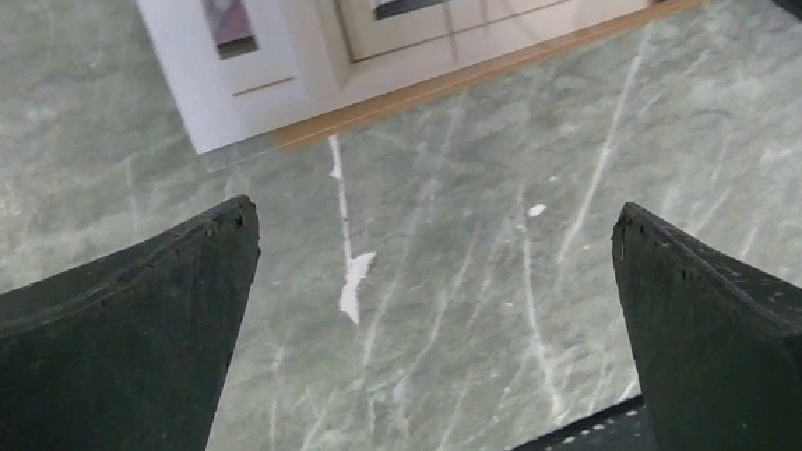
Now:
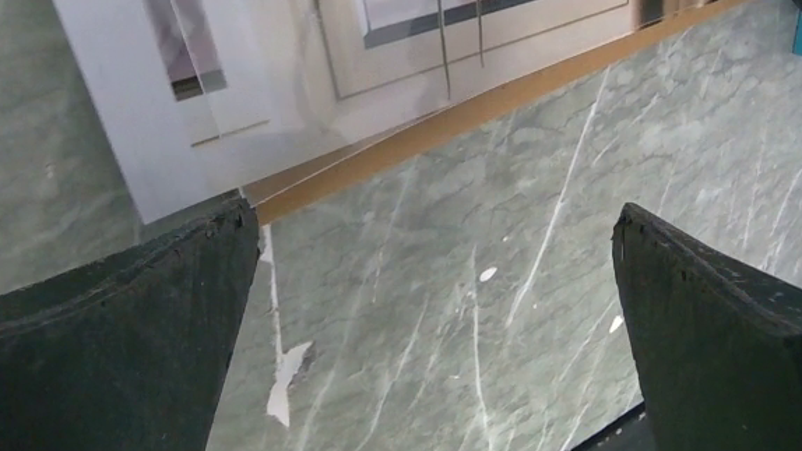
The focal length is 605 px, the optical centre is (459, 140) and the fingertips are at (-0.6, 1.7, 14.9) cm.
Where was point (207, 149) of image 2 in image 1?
[246, 98]
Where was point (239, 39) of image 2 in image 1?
[268, 12]
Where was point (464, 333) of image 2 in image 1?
[515, 263]
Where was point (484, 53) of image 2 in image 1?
[488, 25]
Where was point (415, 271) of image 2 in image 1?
[466, 200]
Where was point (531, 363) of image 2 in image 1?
[585, 303]
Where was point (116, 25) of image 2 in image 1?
[174, 2]
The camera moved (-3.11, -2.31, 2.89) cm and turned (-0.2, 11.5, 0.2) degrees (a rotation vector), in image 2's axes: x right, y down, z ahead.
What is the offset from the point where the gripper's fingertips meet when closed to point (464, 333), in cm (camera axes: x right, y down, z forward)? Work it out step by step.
Match in image 1: (515, 263)
Lens distortion: small
With the camera's turn undone = (515, 263) rotated by (0.2, -11.5, -0.2) degrees = (394, 261)
Parallax in y = 261 - 333 = -72 px
Pixels from centre = 261 - 140 = 121 px
Depth = (focal length · move down - pixels from centre · move ahead) / parallax = (605 · (-2.31) - 121 · 2.89) / (-72) = (-1397.55 - 349.69) / (-72) = -1747.24 / (-72) = 24.3 cm
Right of the camera = (x - centre x) · depth / focal length = (464 - 459) · 24.3 / 605 = 0.2 cm
Down from the camera = (y - centre y) · depth / focal length = (333 - 140) · 24.3 / 605 = 7.8 cm
Offset = (right, down, depth) - fingertips = (0.2, 7.8, 24.3) - (-0.6, 1.7, 14.9) = (0.8, 6.1, 9.4) cm
If I closed now, would that point be between the fingertips? no
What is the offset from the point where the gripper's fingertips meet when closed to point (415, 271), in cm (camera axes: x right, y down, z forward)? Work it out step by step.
Match in image 1: (466, 200)
Lens distortion: small
With the camera's turn undone = (466, 200) rotated by (0.2, -11.5, -0.2) degrees = (343, 199)
Parallax in x = 343 - 415 = -72 px
Pixels from centre = 343 - 459 = -116 px
Depth = (focal length · move right - pixels from centre · move ahead) / parallax = (605 · (-3.11) - (-116) · 2.89) / (-72) = (-1881.55 - (-335.24)) / (-72) = -1546.31 / (-72) = 21.5 cm
Right of the camera = (x - centre x) · depth / focal length = (415 - 459) · 21.5 / 605 = -1.6 cm
Down from the camera = (y - centre y) · depth / focal length = (271 - 140) · 21.5 / 605 = 4.7 cm
Offset = (right, down, depth) - fingertips = (-1.6, 4.7, 21.5) - (-0.6, 1.7, 14.9) = (-1.0, 3.0, 6.6) cm
If I closed now, would that point be between the fingertips? no
